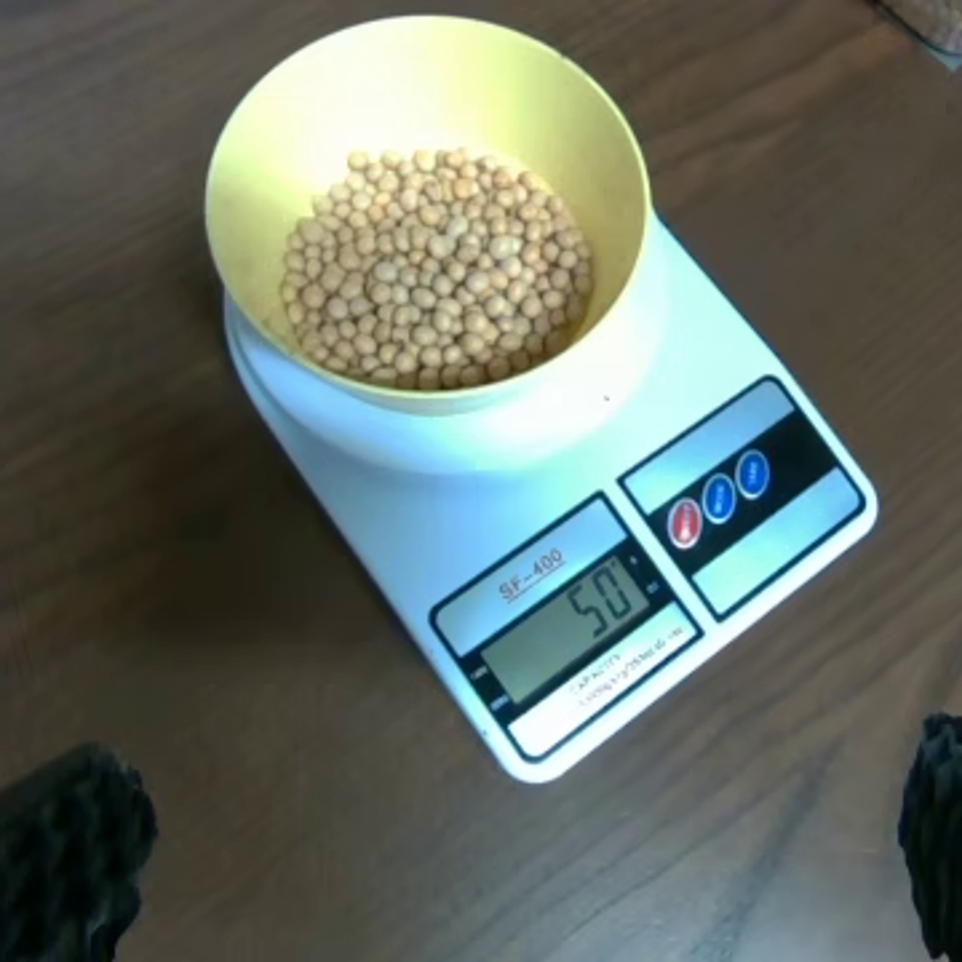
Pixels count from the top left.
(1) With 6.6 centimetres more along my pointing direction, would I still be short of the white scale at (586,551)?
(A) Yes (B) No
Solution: A
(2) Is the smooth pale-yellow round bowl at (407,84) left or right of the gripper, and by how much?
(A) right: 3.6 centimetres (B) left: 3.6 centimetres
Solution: B
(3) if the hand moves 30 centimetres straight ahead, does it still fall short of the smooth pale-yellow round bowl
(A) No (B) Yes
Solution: A
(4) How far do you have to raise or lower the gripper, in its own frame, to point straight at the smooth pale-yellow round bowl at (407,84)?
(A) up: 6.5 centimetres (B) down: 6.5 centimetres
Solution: A
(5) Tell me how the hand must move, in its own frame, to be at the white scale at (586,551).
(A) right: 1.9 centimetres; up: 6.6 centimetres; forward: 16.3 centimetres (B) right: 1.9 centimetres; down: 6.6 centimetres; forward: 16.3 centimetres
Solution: B
